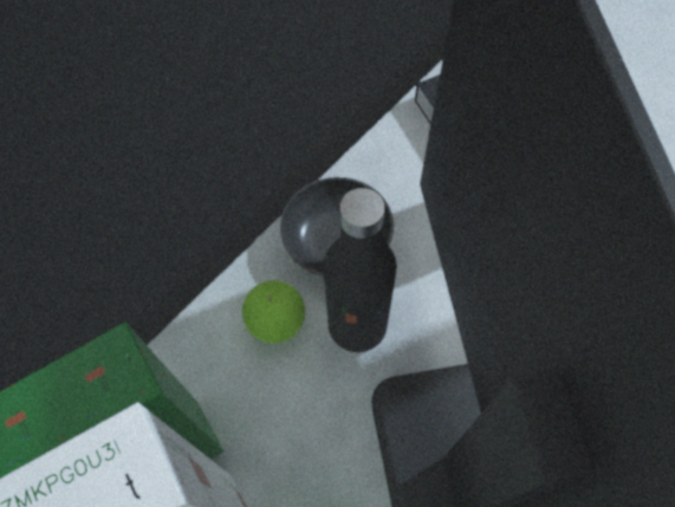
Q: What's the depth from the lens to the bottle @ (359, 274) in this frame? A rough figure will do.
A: about 0.50 m
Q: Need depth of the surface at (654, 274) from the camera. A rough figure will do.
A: about 0.24 m
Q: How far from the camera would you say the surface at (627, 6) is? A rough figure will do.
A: about 0.83 m
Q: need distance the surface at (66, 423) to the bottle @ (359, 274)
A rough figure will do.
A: about 0.23 m
